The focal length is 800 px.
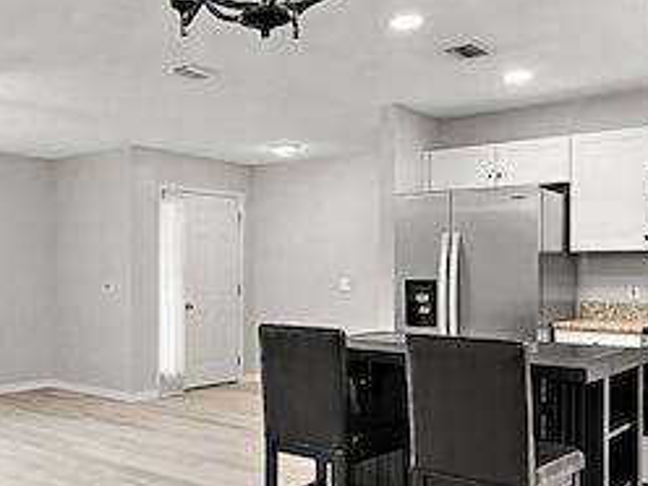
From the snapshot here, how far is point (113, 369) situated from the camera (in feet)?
25.1

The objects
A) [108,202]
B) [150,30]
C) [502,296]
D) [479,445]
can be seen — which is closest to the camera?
[479,445]

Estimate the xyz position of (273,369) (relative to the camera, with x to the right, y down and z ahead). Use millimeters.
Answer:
(-237, 557, 3537)

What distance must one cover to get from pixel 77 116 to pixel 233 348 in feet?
12.6

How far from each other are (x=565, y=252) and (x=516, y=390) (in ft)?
10.3

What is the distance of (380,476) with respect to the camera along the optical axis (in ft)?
13.1

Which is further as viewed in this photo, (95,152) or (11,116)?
(95,152)

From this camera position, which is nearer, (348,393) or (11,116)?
(348,393)

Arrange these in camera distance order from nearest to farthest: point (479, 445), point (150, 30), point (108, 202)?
point (479, 445)
point (150, 30)
point (108, 202)

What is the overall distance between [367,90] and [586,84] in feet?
4.40

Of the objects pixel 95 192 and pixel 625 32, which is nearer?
pixel 625 32

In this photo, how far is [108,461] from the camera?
5.08 meters

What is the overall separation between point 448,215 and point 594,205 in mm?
879

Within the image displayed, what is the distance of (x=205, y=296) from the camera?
868 cm

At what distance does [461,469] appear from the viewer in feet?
9.98

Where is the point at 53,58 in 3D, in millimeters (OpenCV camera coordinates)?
(-1565, -1080, 4462)

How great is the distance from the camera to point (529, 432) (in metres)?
2.91

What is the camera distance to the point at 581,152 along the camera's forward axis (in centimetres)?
582

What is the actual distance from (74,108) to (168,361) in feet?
10.7

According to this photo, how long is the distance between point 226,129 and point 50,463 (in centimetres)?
331

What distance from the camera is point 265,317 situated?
9393 mm

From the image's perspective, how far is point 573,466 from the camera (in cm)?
323

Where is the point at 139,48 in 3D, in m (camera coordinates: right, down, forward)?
(-1.03, -1.09, 4.39)
